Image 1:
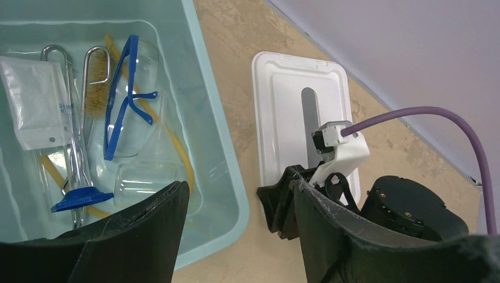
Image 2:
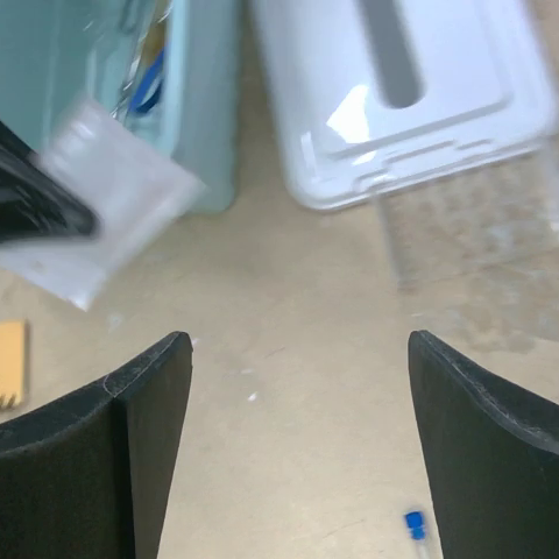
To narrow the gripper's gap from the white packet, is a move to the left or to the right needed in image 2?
left
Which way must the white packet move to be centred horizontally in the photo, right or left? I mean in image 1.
right
